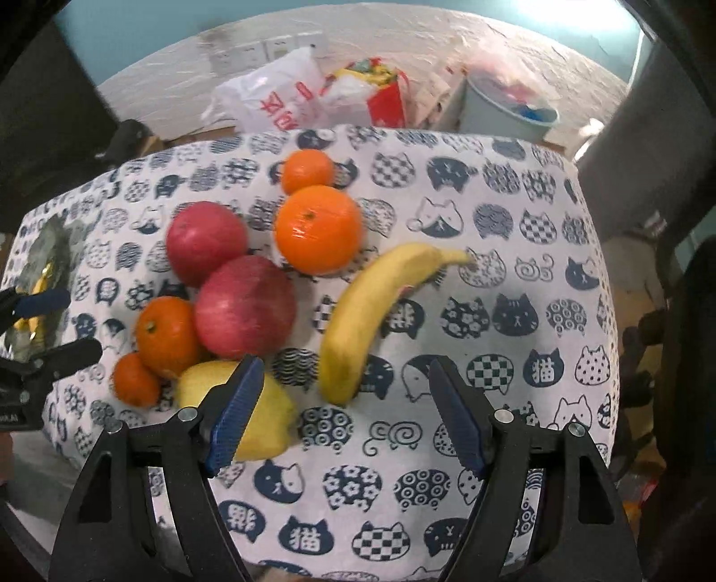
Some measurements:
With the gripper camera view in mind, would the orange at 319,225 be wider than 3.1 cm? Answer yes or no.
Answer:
Yes.
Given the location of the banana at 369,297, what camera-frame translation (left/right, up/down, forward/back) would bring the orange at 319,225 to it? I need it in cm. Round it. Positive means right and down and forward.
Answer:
3, 5, 1
